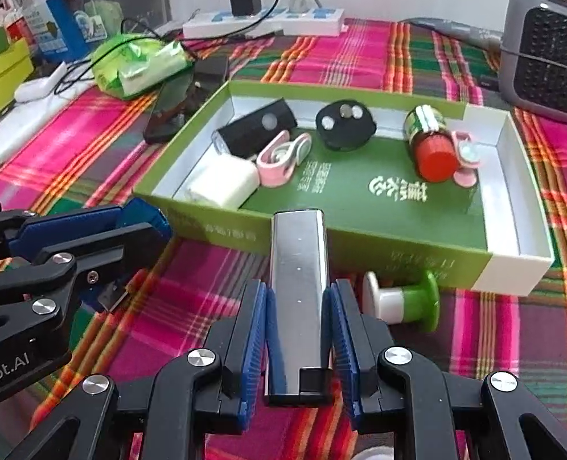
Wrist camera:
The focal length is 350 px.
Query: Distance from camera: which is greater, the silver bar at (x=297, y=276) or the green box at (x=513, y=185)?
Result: the green box
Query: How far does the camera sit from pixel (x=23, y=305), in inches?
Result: around 2.9 in
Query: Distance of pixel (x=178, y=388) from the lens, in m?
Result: around 0.070 m
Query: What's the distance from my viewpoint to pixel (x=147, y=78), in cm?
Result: around 33.5 cm
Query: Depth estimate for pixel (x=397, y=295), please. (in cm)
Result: around 15.0 cm
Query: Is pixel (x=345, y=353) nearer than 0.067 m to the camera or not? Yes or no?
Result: no
